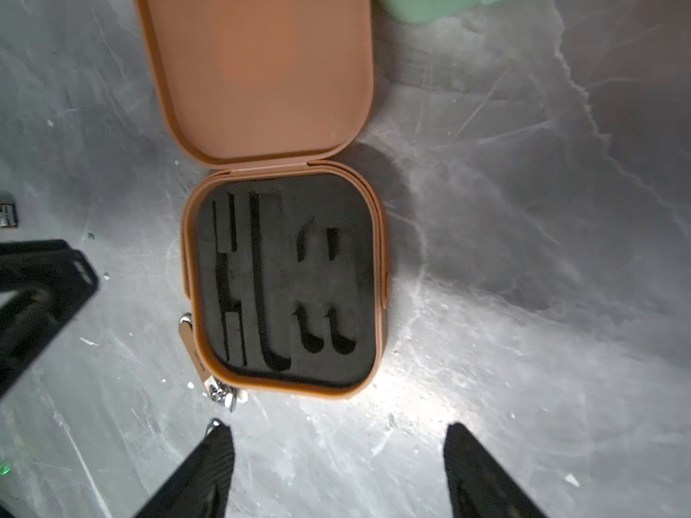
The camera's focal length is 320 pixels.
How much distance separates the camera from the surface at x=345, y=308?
Looks like 15.9 cm.
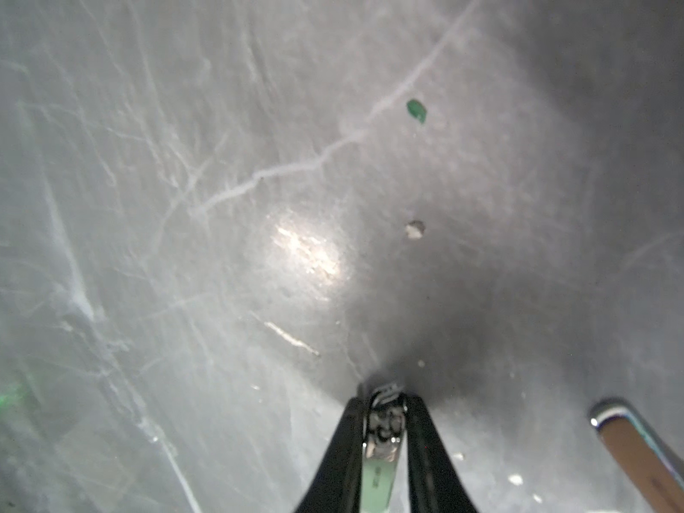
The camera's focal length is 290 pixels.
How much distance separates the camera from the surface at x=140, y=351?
Looks like 10.6 cm.
